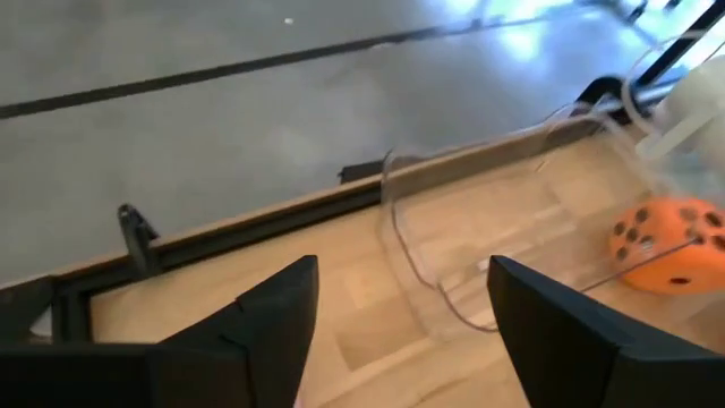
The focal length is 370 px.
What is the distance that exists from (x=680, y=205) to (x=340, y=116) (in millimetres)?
1343

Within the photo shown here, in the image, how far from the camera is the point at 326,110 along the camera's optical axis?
159.9cm

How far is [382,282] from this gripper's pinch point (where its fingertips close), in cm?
26.2

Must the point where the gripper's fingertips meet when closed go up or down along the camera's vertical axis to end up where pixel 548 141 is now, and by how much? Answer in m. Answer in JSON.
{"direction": "up", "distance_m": 0.109}

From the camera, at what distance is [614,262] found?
418 millimetres

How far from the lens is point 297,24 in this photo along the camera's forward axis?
186.5 cm

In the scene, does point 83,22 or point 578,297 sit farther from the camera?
point 83,22

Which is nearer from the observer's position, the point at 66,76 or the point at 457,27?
the point at 66,76

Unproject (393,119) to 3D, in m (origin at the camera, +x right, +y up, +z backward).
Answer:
(0.123, 0.390, -1.627)

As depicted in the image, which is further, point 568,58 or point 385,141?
point 568,58

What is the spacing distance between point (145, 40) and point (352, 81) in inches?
37.79

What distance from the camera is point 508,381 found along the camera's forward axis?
1.102ft

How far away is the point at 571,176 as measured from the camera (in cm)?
47.4

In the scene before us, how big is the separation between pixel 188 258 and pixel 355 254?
0.159 metres

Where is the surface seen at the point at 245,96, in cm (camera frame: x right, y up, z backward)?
(-51.9, 47.6, -157.2)

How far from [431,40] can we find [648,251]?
1.828 metres

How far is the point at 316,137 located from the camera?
4.980ft

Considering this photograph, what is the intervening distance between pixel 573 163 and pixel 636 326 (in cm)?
48.5

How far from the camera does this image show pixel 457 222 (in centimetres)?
41.4

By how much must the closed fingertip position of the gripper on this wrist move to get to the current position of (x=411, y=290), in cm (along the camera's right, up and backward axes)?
(3.6, -6.4, -25.6)

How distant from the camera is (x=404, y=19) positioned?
6.603ft

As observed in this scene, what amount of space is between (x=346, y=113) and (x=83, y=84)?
107.7 centimetres

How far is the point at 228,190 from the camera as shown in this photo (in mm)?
1336

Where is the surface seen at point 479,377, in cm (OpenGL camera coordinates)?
(10.4, -15.6, -33.4)

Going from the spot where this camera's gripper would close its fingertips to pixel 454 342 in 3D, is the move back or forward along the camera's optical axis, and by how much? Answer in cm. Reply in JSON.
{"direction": "forward", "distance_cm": 23.7}

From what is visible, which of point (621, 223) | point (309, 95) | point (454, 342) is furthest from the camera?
point (309, 95)

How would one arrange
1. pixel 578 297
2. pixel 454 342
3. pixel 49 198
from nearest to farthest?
pixel 578 297
pixel 454 342
pixel 49 198
